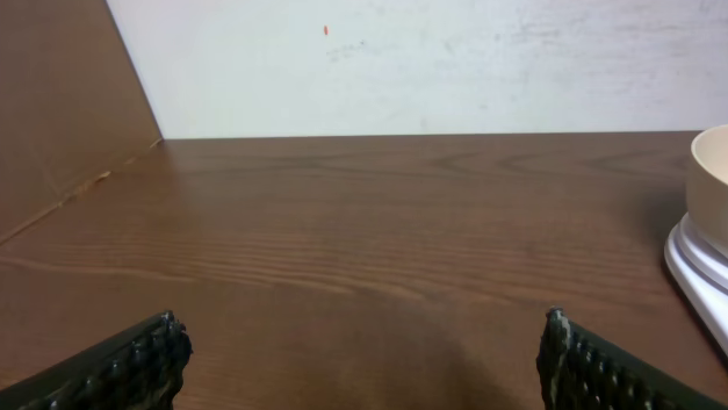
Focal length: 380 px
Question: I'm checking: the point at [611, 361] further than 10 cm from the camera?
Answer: Nope

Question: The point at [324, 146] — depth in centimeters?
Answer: 59.9

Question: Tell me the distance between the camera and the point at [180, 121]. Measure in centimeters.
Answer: 66.9

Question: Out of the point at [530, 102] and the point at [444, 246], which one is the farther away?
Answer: point at [530, 102]

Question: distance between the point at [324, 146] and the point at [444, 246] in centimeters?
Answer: 30.1

